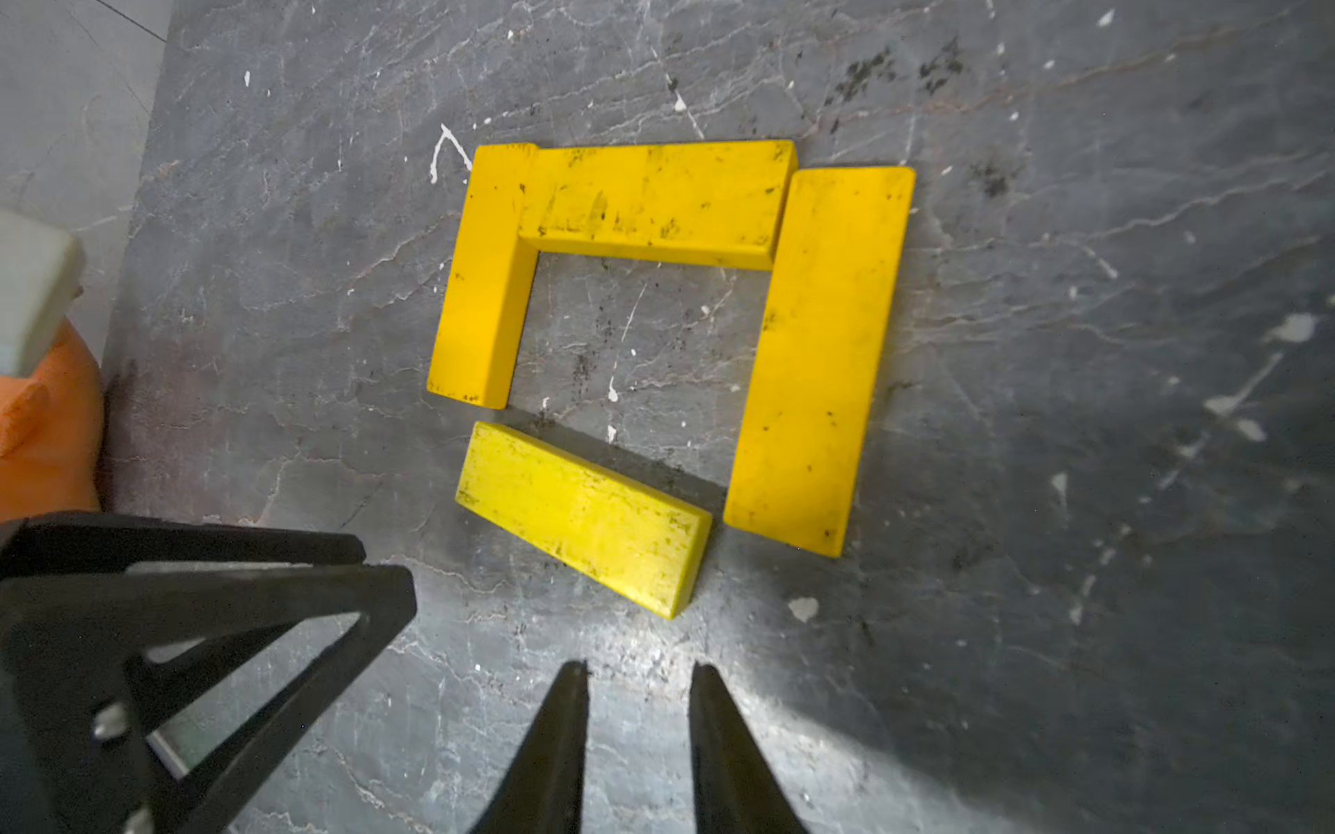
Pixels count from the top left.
Teleop here, how wide is the yellow block @ (845, 215) so I can set the jaws?
Probably around 2.9cm.

Give me the range from the camera to the yellow block @ (845, 215).
11.6cm from the camera.

